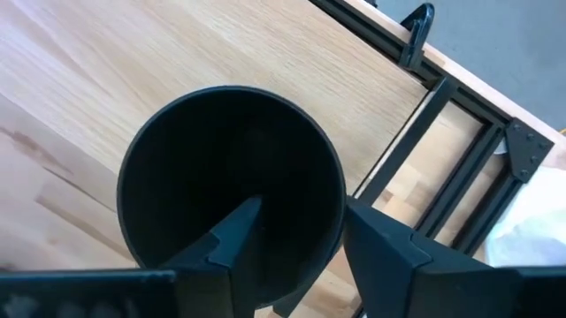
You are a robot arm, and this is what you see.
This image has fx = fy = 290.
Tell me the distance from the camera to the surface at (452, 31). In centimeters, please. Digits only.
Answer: 113.7
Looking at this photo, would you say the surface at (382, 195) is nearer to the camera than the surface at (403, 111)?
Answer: No.
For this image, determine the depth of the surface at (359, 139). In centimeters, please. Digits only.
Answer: 22.6
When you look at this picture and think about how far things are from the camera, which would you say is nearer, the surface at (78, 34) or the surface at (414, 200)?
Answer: surface at (78, 34)
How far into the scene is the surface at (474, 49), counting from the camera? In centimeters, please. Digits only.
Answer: 114.1
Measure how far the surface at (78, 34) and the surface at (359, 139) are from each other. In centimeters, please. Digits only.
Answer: 23.1
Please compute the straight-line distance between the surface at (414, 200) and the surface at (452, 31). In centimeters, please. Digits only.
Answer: 107.8
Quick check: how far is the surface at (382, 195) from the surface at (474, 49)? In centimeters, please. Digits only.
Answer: 111.4
